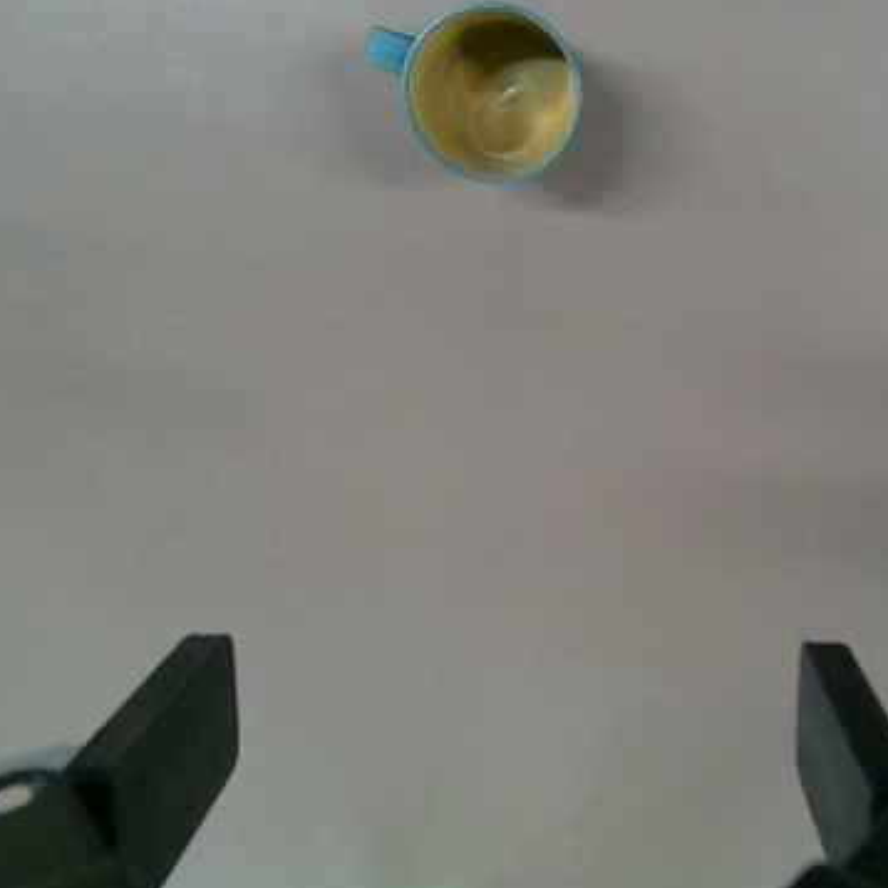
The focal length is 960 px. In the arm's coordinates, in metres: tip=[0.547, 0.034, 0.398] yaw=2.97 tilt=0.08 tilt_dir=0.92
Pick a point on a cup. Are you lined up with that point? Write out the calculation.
Cup: pixel (492, 90)
Spot straight below the gripper: (589, 286)
Gap right in the image ≈ -0.053 m
Gap up in the image ≈ 0.111 m
Image right, in the arm's axes = (cos(yaw), sin(yaw)) = (cos(2.97), sin(2.97)) = (-0.985, 0.171)
Image up, in the arm's axes = (-sin(yaw), cos(yaw)) = (-0.171, -0.985)
Move = gap right × image right + gap up × image up = -0.053 × (-0.985, 0.171) + 0.111 × (-0.171, -0.985) = (0.033, -0.118) m
New position = tip + move = (0.547, 0.034) + (0.033, -0.118) = (0.580, -0.084) m
Distance to move = √(0.033² + (-0.118)²) = 0.123 m
Lined up (within 0.02 m)? 0.123 ≥ 0.02, so no
